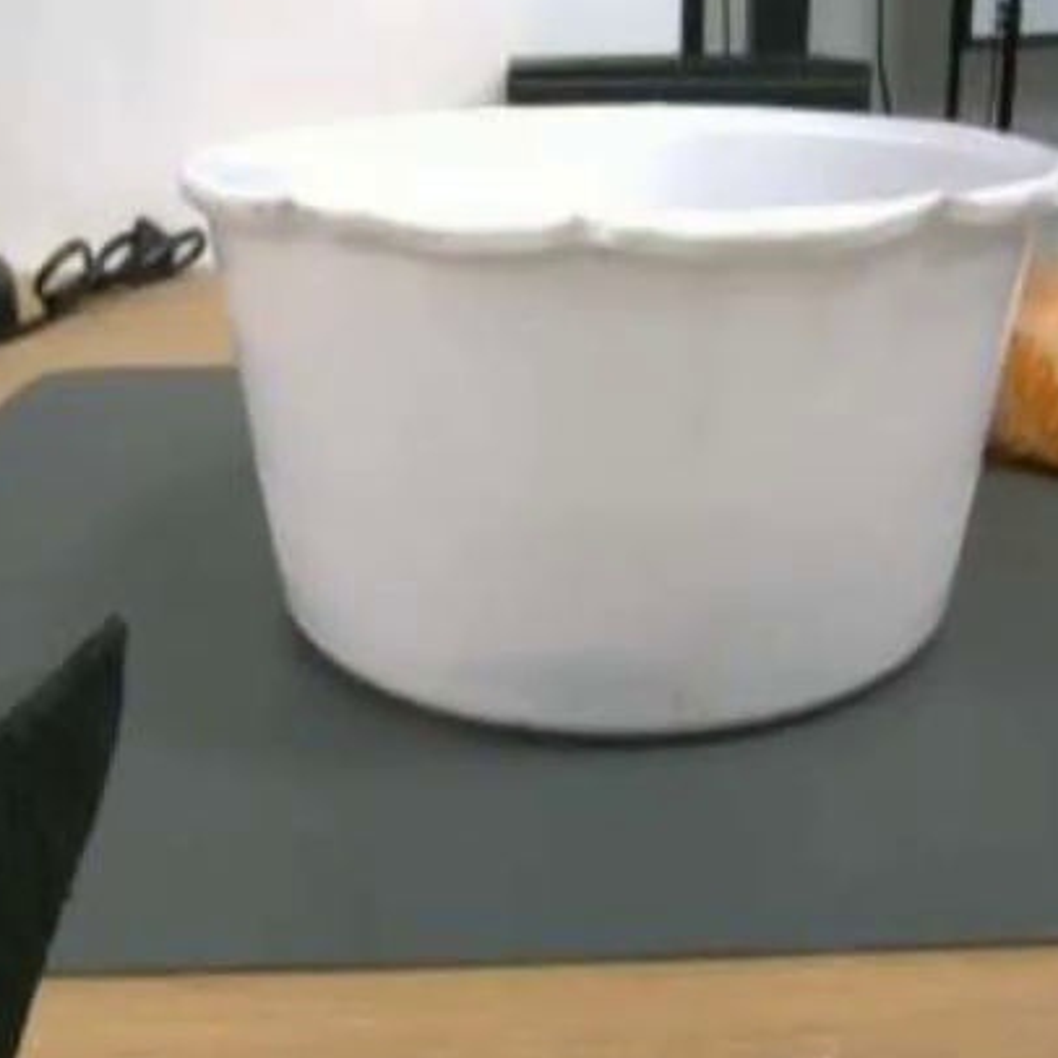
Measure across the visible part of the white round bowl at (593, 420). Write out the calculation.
Actual size ≈ 18.3 cm
Edges: (248, 420), (988, 420)
Apparent size = 988 - 248 = 740 px
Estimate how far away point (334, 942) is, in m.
0.251
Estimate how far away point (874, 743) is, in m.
0.302
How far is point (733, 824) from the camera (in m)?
0.277
